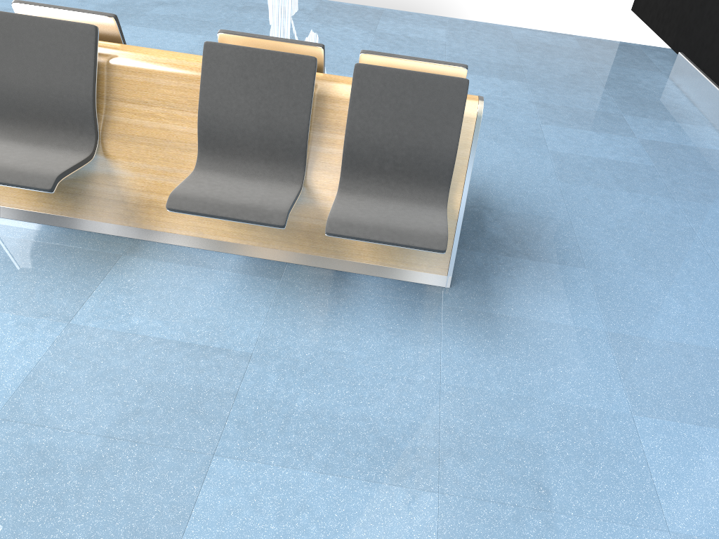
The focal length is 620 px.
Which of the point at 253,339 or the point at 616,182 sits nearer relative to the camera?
the point at 253,339

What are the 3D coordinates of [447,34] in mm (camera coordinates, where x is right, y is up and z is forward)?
(940, 2505, 6641)

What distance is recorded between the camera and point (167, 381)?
89.1 inches

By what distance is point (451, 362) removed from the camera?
2.50 metres

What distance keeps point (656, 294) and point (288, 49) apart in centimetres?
211

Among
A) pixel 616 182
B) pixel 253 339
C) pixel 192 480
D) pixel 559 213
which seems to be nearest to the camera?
pixel 192 480

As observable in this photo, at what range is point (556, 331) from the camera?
2.74 meters

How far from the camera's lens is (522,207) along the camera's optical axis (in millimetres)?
3644

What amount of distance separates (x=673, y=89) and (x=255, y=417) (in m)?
5.46

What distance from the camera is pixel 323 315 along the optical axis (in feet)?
8.71

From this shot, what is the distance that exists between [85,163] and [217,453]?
1.50m

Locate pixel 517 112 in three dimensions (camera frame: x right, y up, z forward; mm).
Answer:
(1248, 1242, 4929)

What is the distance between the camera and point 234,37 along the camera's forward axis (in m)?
2.82

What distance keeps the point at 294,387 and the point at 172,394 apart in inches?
17.1

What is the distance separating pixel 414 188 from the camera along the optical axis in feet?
9.10

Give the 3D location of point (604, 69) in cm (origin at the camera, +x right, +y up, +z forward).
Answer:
(245, 200, 621)

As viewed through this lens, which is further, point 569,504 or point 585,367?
point 585,367

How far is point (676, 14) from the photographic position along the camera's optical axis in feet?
23.6

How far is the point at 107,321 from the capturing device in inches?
97.9

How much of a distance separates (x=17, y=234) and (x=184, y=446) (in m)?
1.53

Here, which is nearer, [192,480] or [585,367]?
[192,480]

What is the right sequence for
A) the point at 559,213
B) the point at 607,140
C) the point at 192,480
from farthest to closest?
1. the point at 607,140
2. the point at 559,213
3. the point at 192,480

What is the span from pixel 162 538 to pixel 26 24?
7.30 feet
